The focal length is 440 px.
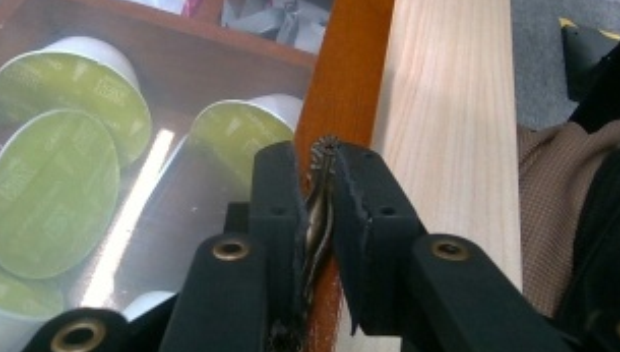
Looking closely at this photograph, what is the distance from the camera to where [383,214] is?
0.261 ft

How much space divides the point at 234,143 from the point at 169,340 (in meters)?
0.087

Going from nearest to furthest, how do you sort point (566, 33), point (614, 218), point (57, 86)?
point (57, 86), point (614, 218), point (566, 33)

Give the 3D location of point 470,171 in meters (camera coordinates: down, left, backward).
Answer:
(-0.002, -0.076, -0.219)

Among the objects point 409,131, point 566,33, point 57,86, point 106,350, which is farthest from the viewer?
point 566,33

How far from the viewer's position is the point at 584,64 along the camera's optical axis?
1402mm

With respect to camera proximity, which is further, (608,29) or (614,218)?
(608,29)

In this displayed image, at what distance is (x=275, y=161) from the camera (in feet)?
0.330

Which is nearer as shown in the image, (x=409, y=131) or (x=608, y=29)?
(x=409, y=131)

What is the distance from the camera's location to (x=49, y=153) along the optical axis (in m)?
0.112

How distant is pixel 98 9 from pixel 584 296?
0.283 meters

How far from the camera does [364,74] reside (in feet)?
0.461

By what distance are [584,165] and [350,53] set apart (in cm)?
23.4

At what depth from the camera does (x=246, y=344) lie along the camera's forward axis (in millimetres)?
55

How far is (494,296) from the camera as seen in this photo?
0.064 meters

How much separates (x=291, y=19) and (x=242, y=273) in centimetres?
12.4

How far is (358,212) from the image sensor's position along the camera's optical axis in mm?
82

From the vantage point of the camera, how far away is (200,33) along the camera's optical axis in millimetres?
155

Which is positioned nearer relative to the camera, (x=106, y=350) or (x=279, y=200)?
(x=106, y=350)

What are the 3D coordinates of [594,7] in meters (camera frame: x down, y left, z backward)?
(-0.596, -0.996, -1.605)

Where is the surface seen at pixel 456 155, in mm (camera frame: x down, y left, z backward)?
(-10, -71, -222)

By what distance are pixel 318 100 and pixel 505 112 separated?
6.01 inches

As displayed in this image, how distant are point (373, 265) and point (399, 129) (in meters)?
0.151
